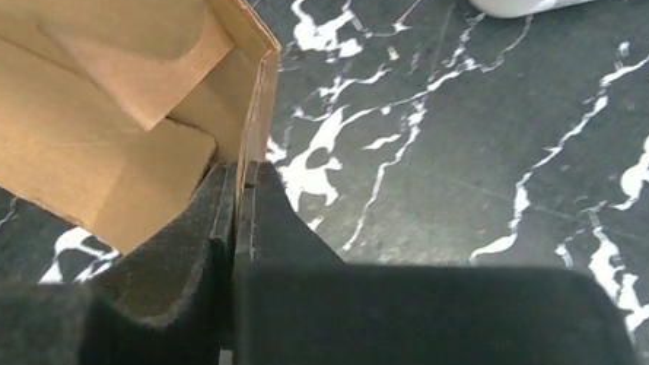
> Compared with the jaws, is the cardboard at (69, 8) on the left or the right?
Left
